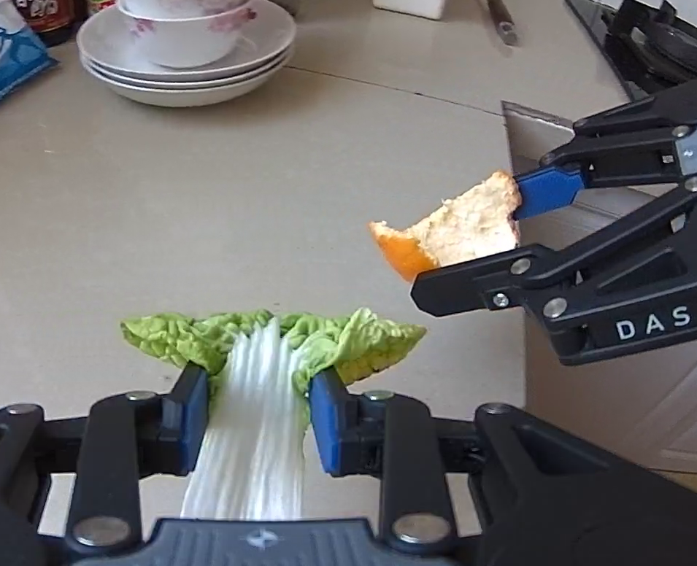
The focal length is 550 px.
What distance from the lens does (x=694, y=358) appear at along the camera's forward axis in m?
0.755

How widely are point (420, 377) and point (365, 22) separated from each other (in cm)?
44.5

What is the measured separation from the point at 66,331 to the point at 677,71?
78.9 cm

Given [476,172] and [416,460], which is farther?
[476,172]

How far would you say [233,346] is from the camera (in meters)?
0.148

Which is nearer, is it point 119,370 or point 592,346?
point 592,346

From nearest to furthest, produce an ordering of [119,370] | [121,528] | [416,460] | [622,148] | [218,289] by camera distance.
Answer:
1. [121,528]
2. [416,460]
3. [622,148]
4. [119,370]
5. [218,289]

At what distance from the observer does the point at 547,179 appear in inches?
8.07

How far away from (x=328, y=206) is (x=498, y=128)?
197 millimetres

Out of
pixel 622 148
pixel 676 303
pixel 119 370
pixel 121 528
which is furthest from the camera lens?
pixel 119 370

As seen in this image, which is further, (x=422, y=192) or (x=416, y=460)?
(x=422, y=192)

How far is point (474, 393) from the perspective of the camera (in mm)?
267

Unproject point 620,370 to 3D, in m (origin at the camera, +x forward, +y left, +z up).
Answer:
(0.806, -0.450, -0.148)

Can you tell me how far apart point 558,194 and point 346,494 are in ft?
0.497

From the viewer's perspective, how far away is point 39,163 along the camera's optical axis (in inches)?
12.93

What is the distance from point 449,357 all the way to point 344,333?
14.2cm

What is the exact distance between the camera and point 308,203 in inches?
13.43

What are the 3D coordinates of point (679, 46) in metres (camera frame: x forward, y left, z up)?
(0.617, -0.487, 0.317)

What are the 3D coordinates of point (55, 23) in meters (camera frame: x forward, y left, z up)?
(0.428, 0.277, 0.252)

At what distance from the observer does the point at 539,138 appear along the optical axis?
1.650 feet

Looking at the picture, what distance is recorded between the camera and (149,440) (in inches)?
3.73

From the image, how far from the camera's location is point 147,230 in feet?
0.994

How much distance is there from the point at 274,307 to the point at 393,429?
0.197 m
